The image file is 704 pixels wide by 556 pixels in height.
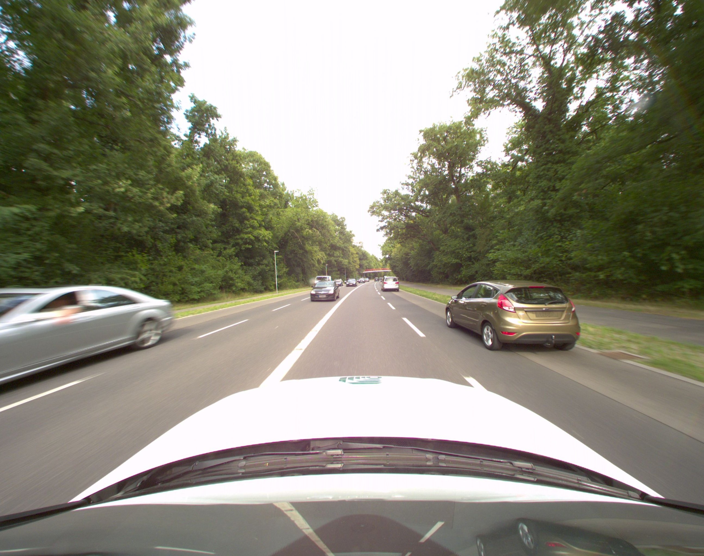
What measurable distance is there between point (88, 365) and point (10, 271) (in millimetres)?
8965

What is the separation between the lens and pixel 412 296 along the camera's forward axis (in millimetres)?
22256

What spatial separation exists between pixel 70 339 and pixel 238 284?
83.7 ft

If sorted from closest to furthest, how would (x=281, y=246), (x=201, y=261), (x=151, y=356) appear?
(x=151, y=356) → (x=201, y=261) → (x=281, y=246)

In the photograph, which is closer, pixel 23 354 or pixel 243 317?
pixel 23 354

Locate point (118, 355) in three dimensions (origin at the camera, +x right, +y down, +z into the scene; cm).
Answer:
(-504, 165, 556)

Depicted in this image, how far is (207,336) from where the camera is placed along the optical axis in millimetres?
7251

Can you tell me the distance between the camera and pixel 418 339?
6437 millimetres

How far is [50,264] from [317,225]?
30.8 meters

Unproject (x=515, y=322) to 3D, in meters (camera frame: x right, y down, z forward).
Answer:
(2.81, 0.81, 4.66)

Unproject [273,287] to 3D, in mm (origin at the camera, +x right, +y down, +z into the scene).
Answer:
(-11765, 1492, 37121)

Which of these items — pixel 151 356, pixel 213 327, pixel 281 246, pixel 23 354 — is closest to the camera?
pixel 23 354

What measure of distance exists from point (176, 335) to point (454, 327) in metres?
7.57

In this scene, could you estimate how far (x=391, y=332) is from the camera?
734 centimetres

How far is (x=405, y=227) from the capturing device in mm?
41774

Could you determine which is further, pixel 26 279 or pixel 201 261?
pixel 201 261

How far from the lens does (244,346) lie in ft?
20.1

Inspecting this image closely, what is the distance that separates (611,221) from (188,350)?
15960 mm

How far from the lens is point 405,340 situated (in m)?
6.48

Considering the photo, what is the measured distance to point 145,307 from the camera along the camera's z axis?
6.08m

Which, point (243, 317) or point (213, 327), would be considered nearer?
point (213, 327)

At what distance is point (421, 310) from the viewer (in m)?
11.9

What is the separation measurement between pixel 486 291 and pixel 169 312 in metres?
7.72
